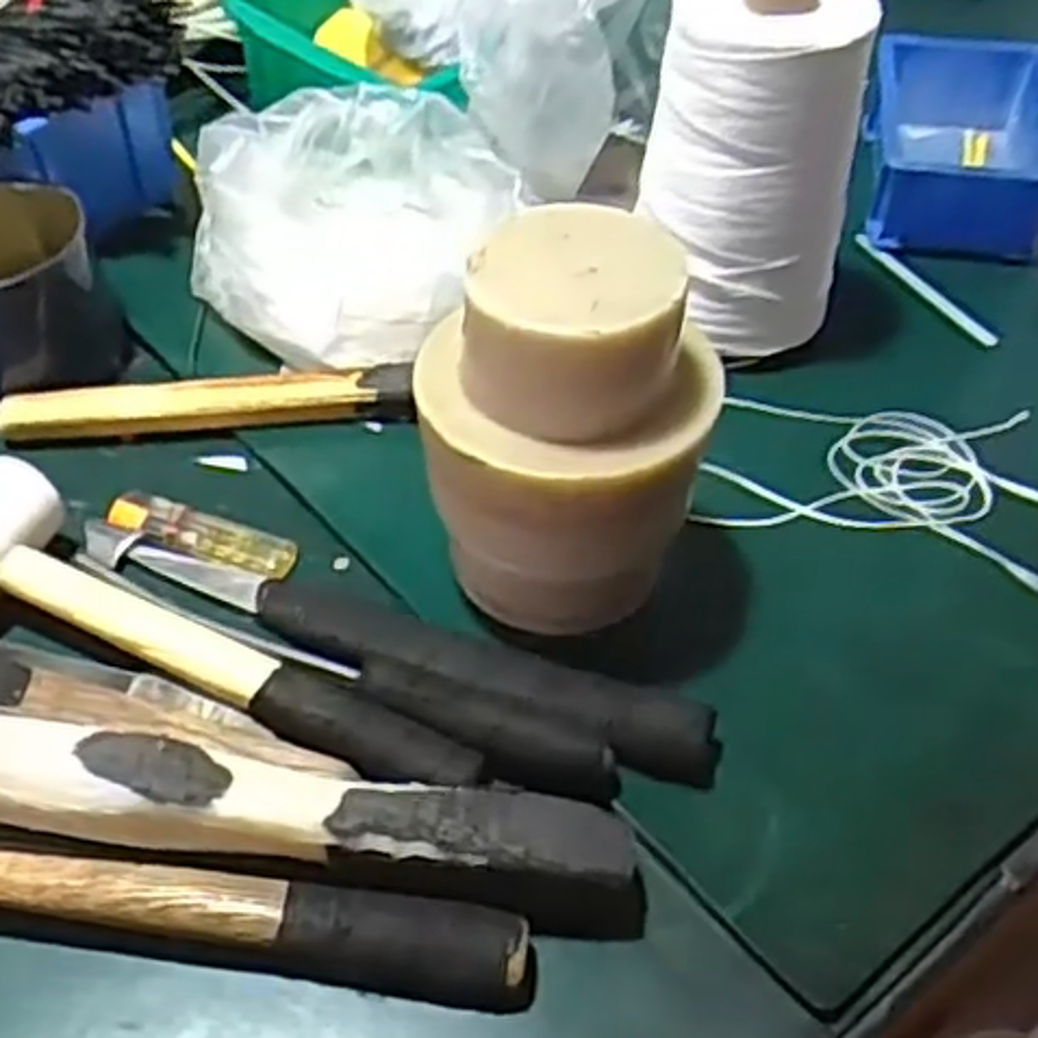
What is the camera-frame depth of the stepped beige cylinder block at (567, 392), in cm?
46.9
